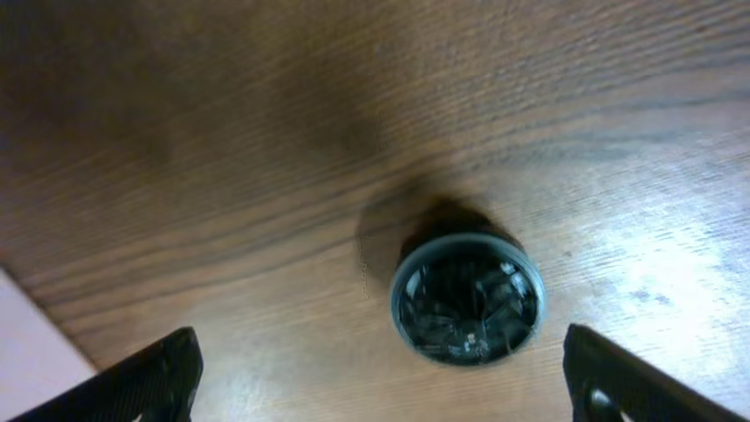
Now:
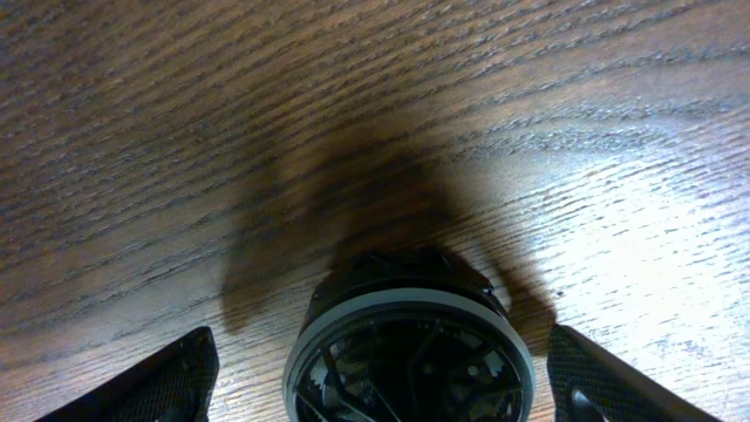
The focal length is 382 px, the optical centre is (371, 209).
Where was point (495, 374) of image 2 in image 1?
[520, 291]
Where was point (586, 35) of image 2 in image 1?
[588, 89]
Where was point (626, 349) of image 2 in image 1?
[612, 297]
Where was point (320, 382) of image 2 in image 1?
[414, 290]
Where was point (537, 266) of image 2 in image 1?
[552, 234]
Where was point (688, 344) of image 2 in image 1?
[659, 295]
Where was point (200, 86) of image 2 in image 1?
[348, 111]
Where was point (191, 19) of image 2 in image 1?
[348, 73]
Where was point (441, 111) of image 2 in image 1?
[494, 132]
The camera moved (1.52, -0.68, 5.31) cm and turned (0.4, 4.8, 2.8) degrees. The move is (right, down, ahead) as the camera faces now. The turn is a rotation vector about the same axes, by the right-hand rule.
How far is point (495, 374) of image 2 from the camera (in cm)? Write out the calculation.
In image 1: (520, 291)
Lens distortion: small
Corrected for the turn = (520, 291) rotated by (-0.4, -4.8, -2.8) degrees = (488, 285)
Shift in y = 285 - 374 = -89 px
Pixels from centre = 285 - 209 = 76 px
Depth = (focal length * move down - pixels from centre * move ahead) / shift = (382 * (-0.68) - 76 * 5.31) / (-89) = (-259.76 - 403.56) / (-89) = -663.32 / (-89) = 7.5 cm
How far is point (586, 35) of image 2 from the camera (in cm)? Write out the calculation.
In image 1: (588, 89)
Lens distortion: small
Corrected for the turn = (588, 89) rotated by (-0.4, -4.8, -2.8) degrees = (541, 88)
Shift in y = 88 - 35 = 53 px
Pixels from centre = 88 - 209 = -121 px
Depth = (focal length * move down - pixels from centre * move ahead) / shift = (382 * (-0.68) - (-121) * 5.31) / 53 = (-259.76 - (-642.51)) / 53 = 382.75 / 53 = 7.2 cm
